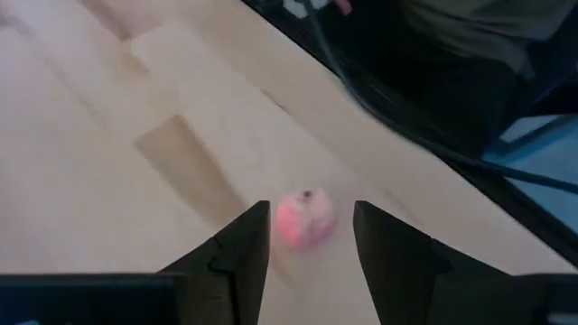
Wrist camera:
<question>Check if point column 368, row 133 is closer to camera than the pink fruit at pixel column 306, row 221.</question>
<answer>no</answer>
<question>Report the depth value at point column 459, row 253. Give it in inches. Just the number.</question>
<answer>3</answer>
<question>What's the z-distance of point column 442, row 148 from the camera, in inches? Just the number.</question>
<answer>8</answer>
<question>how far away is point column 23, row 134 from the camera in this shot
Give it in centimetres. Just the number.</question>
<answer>16</answer>
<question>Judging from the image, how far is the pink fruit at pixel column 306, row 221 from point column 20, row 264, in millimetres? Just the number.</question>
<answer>135</answer>
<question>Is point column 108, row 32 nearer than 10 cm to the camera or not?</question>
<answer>no</answer>
